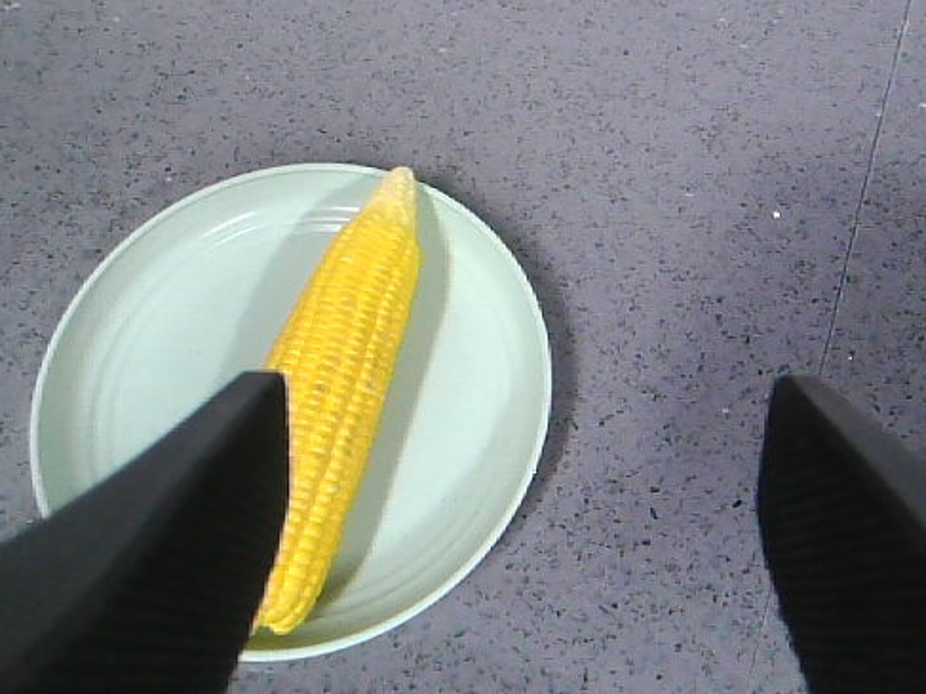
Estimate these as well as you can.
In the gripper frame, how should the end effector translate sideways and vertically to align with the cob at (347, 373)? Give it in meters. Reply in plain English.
The gripper should go 0.066 metres to the left and 0.107 metres down.
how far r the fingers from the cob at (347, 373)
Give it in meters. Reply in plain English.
0.232 metres, roughly.
